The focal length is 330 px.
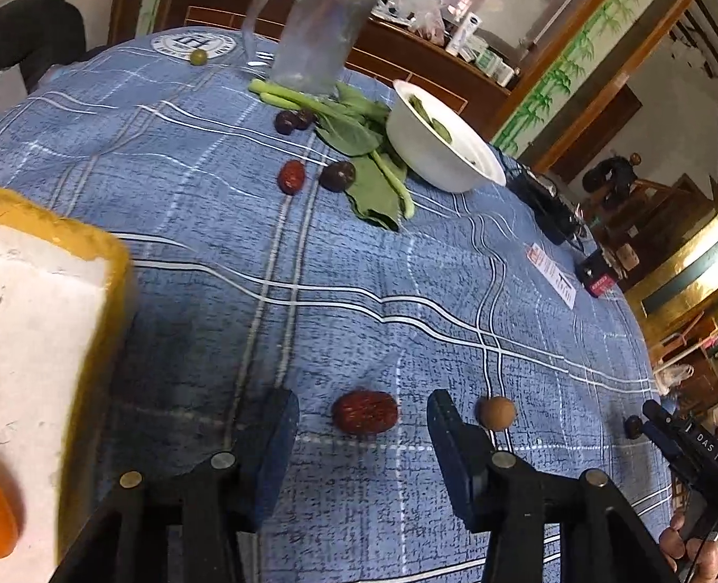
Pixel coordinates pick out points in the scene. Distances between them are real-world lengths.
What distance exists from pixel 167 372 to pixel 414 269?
0.157 meters

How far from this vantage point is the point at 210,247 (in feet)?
0.541

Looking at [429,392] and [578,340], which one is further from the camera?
[578,340]

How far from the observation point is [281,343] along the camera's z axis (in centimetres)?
13.5

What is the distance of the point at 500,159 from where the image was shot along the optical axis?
48.4cm

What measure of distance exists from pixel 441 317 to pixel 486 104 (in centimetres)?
96.7

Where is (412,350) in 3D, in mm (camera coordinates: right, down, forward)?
(31, 34, 182)

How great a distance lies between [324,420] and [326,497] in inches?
1.39

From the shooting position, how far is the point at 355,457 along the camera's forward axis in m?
0.136

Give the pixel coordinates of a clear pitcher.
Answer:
(320,31)

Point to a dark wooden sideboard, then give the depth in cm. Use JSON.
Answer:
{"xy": [417, 56], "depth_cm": 75.9}

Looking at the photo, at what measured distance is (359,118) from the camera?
306 mm

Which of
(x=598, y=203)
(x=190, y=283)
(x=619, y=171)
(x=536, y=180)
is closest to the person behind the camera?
(x=190, y=283)

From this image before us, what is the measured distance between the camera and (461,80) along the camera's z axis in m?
0.804

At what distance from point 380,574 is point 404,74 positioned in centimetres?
105.6

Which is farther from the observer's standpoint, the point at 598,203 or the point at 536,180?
the point at 598,203

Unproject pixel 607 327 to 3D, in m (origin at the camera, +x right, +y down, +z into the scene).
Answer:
(0.339, 0.043, 0.346)

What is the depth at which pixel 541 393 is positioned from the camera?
0.703 feet

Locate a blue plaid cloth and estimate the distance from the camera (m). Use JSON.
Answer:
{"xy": [417, 283], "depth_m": 0.202}

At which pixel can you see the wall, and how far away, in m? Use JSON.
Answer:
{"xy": [565, 73], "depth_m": 0.795}

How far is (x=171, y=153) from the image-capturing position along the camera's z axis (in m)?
0.189

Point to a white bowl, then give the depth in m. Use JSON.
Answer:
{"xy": [439, 141], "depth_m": 0.246}
